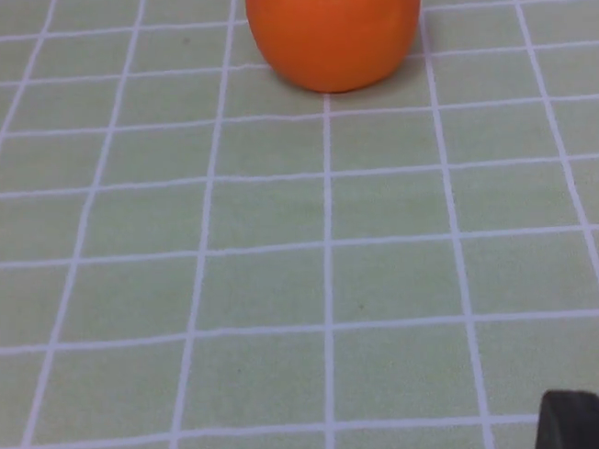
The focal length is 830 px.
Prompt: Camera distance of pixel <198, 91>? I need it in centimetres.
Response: 39.2

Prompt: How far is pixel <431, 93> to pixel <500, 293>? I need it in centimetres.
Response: 11.9

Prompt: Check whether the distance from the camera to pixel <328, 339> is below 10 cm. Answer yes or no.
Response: No.

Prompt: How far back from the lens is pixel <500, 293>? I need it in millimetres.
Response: 289

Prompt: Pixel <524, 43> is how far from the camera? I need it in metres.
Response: 0.392

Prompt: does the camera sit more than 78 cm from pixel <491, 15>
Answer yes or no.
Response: No.

